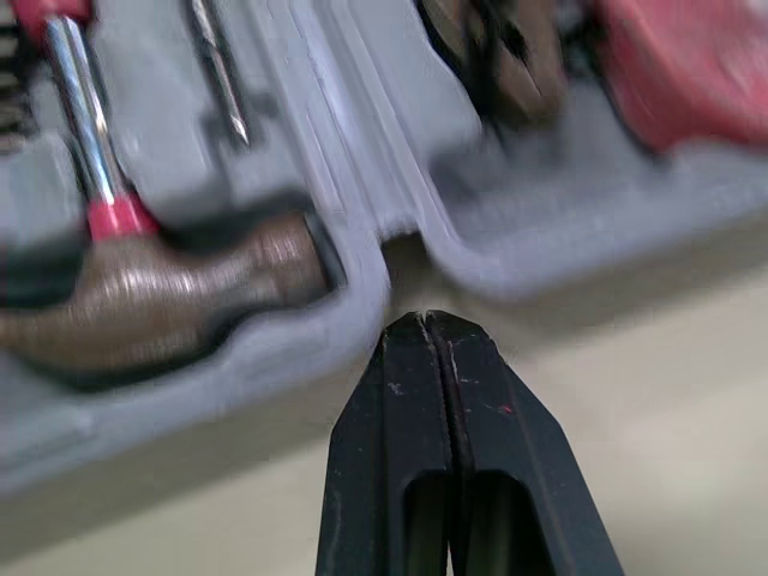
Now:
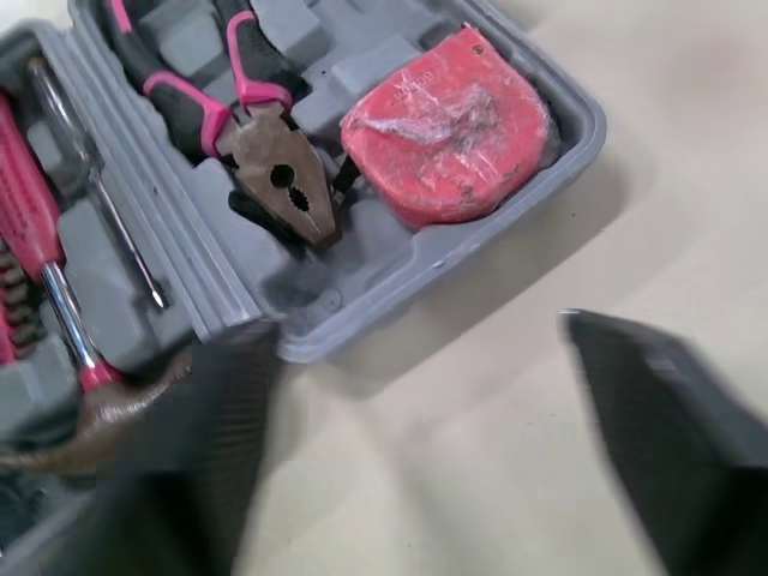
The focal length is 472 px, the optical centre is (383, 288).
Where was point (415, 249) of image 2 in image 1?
[687, 171]
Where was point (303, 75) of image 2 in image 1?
out of view
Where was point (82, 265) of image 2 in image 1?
[126, 35]
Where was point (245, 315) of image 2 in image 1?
[406, 187]
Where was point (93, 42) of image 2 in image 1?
out of view
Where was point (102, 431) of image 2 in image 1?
[119, 307]
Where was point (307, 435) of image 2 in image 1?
hidden
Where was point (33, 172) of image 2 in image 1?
out of view
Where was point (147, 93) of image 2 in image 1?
out of view
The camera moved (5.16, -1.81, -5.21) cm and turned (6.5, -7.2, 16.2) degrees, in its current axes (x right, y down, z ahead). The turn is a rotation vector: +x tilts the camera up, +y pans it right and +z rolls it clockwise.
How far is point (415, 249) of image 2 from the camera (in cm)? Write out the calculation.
In image 1: (687, 171)
Lens distortion: small
Corrected for the turn = (687, 171) rotated by (-6.5, 7.2, -16.2) degrees = (724, 126)
Disparity in x = 724 − 415 = 309 px
Pixels from centre = 724 − 383 = 341 px
Depth = (focal length × move right − pixels from centre × move ahead) ÷ disparity = (472 × 5.16 − 341 × (-5.21)) ÷ 309 = (2435.52 − (-1776.61)) ÷ 309 = 4212.13 ÷ 309 = 13.6 cm
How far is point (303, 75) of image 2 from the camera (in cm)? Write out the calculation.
In image 1: out of view, so can't triangulate
Depth ≈ 17.1 cm
